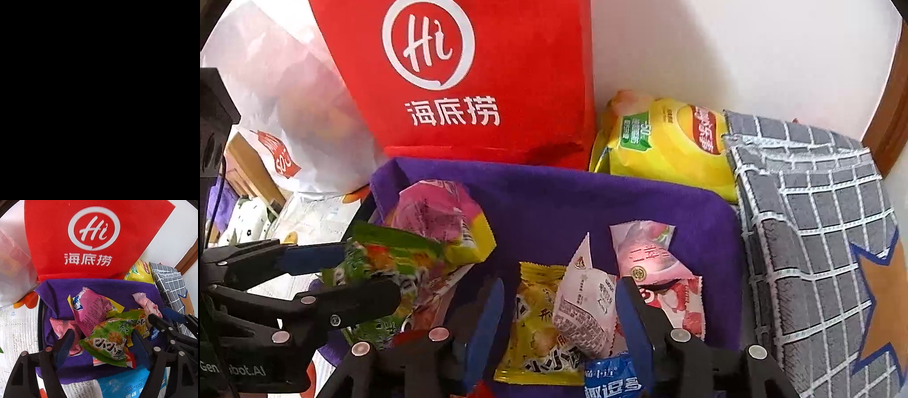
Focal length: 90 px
Seen from the camera, the purple cloth @ x=104, y=287 lies at a depth of 23.7 centimetres.
Seen from the camera, the pink packet @ x=92, y=313 lies at a depth of 15.0 centimetres.
Seen from the camera, the spot at pixel x=167, y=347 lies at a depth of 7.9 centimetres.
Seen from the camera, the spot at pixel x=110, y=235 lies at a depth of 13.2 centimetres.
Seen from the camera, the spot at pixel x=146, y=323 lies at a depth of 17.8 centimetres.
Seen from the camera, the spot at pixel x=42, y=309 lies at a depth of 16.7 centimetres.
Looking at the spot at pixel x=155, y=315 and the spot at pixel x=120, y=258, what sits nearer the lens is the spot at pixel x=155, y=315.
Measured from the camera, the spot at pixel x=59, y=247 is 13.4 centimetres away.
